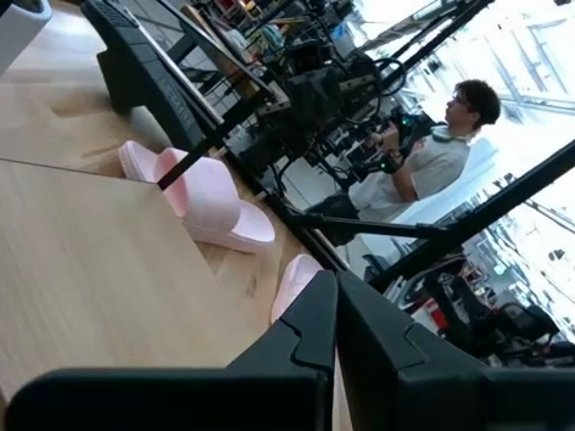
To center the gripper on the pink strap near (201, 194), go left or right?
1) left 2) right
1) left
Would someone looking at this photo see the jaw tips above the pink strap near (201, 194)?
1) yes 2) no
2) no
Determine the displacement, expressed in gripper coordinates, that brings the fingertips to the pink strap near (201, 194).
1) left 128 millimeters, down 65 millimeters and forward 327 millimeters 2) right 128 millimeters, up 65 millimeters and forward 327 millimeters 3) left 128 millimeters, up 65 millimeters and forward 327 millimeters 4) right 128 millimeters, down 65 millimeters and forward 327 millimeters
1) left 128 millimeters, down 65 millimeters and forward 327 millimeters
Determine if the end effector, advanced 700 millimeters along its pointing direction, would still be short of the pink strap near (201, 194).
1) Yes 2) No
2) No
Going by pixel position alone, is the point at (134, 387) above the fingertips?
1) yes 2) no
2) no
